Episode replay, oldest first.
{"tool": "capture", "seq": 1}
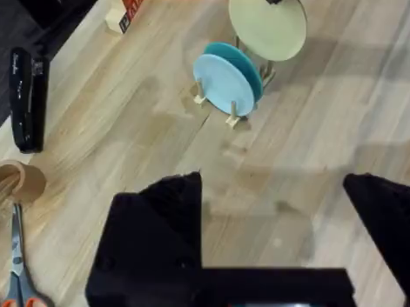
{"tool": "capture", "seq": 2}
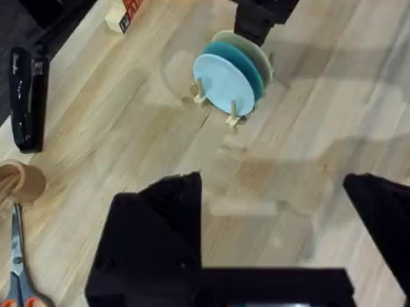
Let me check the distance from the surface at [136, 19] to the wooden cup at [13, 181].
36 cm
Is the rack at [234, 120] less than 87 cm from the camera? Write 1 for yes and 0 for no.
1
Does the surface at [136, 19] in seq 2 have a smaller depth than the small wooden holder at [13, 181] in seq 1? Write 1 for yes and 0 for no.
0
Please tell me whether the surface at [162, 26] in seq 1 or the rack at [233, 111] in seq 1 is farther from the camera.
The surface at [162, 26] in seq 1
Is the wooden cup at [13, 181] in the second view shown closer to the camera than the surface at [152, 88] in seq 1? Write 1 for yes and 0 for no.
1
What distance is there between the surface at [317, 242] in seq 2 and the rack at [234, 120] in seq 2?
23 cm
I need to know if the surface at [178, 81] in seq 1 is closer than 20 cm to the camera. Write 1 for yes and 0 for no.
0
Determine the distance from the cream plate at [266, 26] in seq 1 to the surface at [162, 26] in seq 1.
27 cm
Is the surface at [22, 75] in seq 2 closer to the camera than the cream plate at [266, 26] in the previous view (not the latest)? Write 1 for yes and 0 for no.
0
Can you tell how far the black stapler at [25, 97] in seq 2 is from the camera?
53 cm
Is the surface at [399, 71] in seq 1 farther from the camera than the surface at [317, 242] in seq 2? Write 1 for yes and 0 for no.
1
